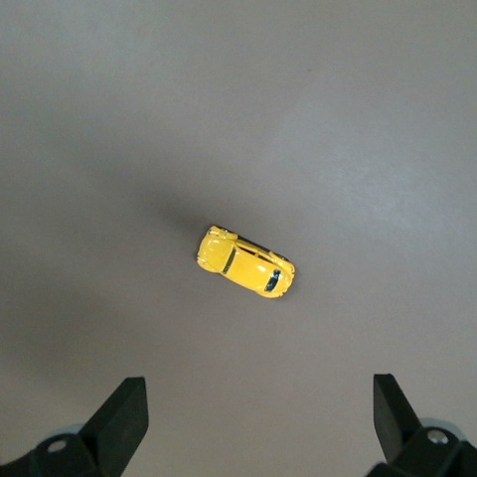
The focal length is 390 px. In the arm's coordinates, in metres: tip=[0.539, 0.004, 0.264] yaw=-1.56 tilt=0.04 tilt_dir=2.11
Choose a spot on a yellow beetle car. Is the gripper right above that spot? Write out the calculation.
Yellow beetle car: pixel (254, 267)
Where the gripper would land: (281, 267)
Error right in the picture ≈ -0.027 m
Error up in the picture ≈ 0.001 m
Picture right, in the arm's axes = (cos(yaw), sin(yaw)) = (cos(-1.56), sin(-1.56)) = (0.011, -1.000)
Picture up, in the arm's axes = (-sin(yaw), cos(yaw)) = (1.000, 0.011)
Move = error right × picture right + error up × picture up = -0.027 × (0.011, -1.000) + 0.001 × (1.000, 0.011) = (0.001, 0.027) m
Goal = tip + move = (0.539, 0.004) + (0.001, 0.027) = (0.540, 0.031) m
Distance to move = √(0.001² + 0.027²) = 0.027 m
Lined up (within 0.02 m)? 0.027 ≥ 0.02, so no
